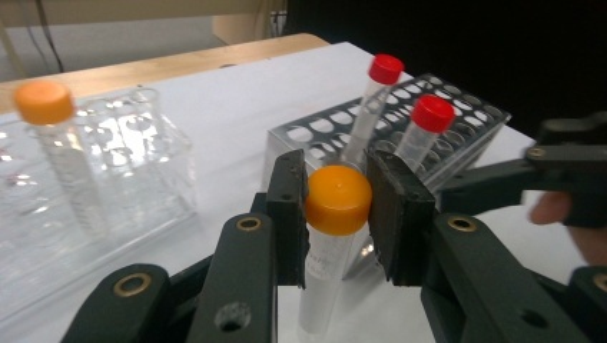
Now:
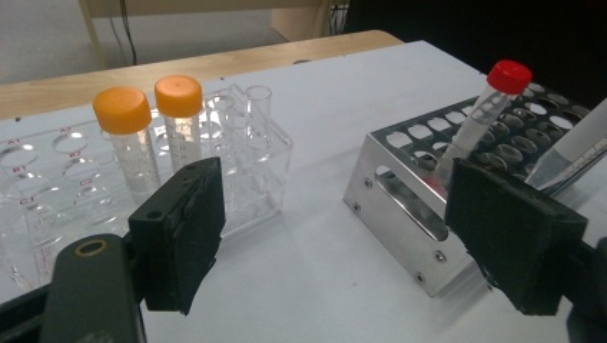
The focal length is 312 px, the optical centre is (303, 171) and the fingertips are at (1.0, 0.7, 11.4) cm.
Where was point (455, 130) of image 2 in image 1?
[354, 122]
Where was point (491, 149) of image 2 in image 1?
[387, 137]
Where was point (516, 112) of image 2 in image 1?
[413, 102]
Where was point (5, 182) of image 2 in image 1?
out of view
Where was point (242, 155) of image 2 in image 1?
[143, 158]
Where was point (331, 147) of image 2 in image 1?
[250, 148]
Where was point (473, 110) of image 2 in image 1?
[365, 102]
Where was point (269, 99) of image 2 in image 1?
[158, 101]
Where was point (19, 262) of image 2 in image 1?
out of view
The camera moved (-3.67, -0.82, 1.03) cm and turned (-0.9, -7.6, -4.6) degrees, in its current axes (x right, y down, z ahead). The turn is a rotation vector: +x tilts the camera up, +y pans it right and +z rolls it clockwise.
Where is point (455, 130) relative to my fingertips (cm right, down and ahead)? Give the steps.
Match in image 1: (354, 122)
Lens distortion: small
Without the rotation = (354, 122) rotated by (0.9, 7.6, 4.6) degrees = (402, 121)
Parallax in x = 402 − 455 = -53 px
Pixels from centre = 402 − 303 = 99 px
Depth = (focal length × move right − pixels from centre × move ahead) / parallax = (312 × (-3.67) − 99 × 1.03) / (-53) = (-1145.04 − 101.97) / (-53) = -1247.01 / (-53) = 23.5 cm
Right of the camera = (x − centre x) × depth / focal length = (455 − 303) × 23.5 / 312 = 11.4 cm
Down from the camera = (y − centre y) × depth / focal length = (130 − 171) × 23.5 / 312 = -3.1 cm
From the fingertips = (right, down, depth) − fingertips = (11.4, -3.1, 23.5) − (1.0, 0.7, 11.4) = (10.4, -3.8, 12.1) cm
Would closing now pinch that exact spot? no
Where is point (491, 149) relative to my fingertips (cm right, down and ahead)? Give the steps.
Match in image 1: (387, 137)
Lens distortion: small
Without the rotation = (387, 137) rotated by (0.9, 7.6, 4.6) degrees = (436, 139)
Parallax in x = 436 − 491 = -55 px
Pixels from centre = 436 − 303 = 133 px
Depth = (focal length × move right − pixels from centre × move ahead) / parallax = (312 × (-3.67) − 133 × 1.03) / (-55) = (-1145.04 − 136.99) / (-55) = -1282.03 / (-55) = 23.3 cm
Right of the camera = (x − centre x) × depth / focal length = (491 − 303) × 23.3 / 312 = 14.0 cm
Down from the camera = (y − centre y) × depth / focal length = (149 − 171) × 23.3 / 312 = -1.6 cm
From the fingertips = (right, down, depth) − fingertips = (14.0, -1.6, 23.3) − (1.0, 0.7, 11.4) = (13.0, -2.3, 11.9) cm
Would closing now pinch that exact spot? no
